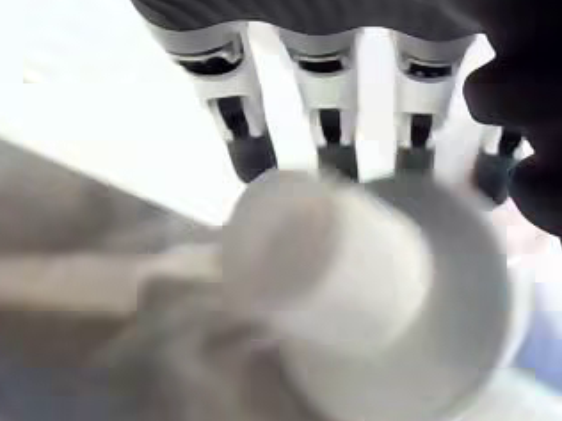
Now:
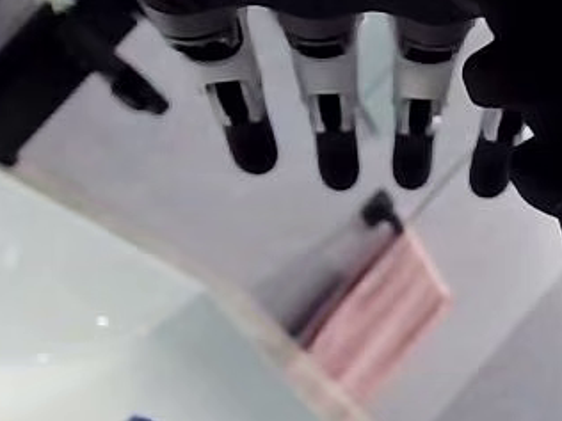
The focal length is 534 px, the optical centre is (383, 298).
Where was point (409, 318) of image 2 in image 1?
out of view
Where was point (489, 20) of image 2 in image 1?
on the gripper
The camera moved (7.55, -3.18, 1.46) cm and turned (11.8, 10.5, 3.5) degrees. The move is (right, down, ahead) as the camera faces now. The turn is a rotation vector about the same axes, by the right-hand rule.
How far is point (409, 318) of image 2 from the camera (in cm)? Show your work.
Match in image 1: out of view, so can't triangulate
Depth ~ 90.1 cm
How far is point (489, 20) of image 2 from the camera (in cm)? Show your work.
Match in image 1: it moves with the camera, so can't triangulate
Depth ~ 5.6 cm
